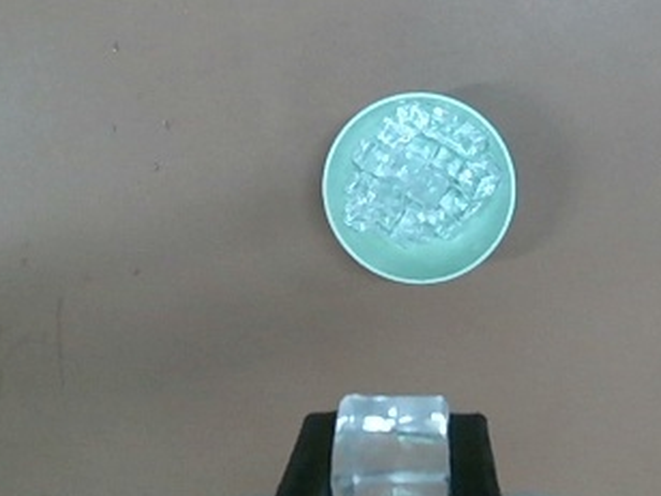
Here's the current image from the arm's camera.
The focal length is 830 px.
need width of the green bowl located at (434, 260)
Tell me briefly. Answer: Around 13.5 cm, I'd say.
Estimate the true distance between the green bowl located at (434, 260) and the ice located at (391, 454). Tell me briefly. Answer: About 45.9 cm.
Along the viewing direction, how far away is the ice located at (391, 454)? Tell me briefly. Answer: 14.2 cm from the camera.
